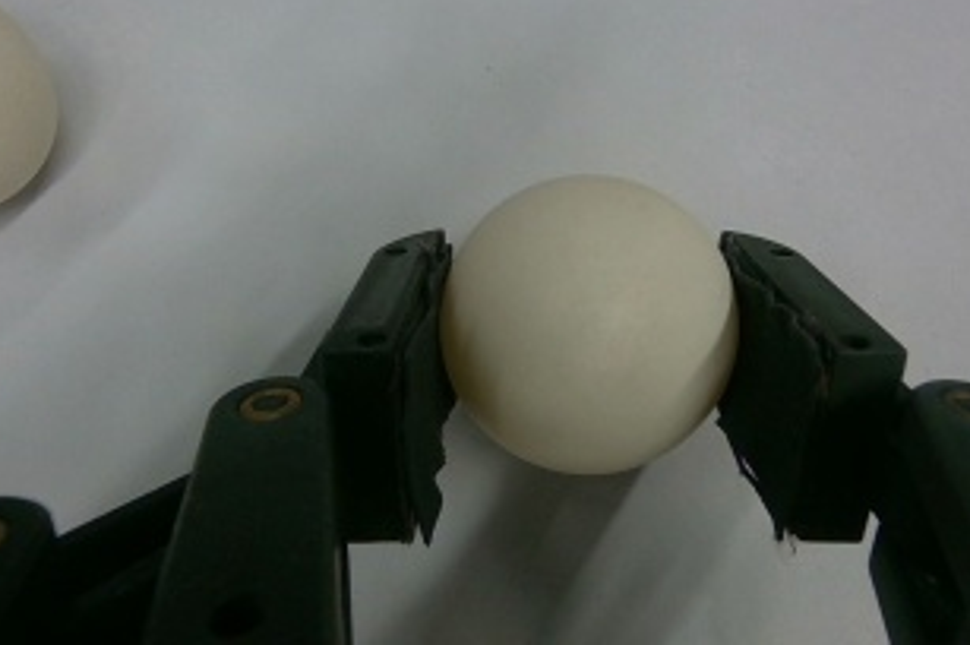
the cream-white smooth ball located at x=589, y=305 est. width: 3 centimetres
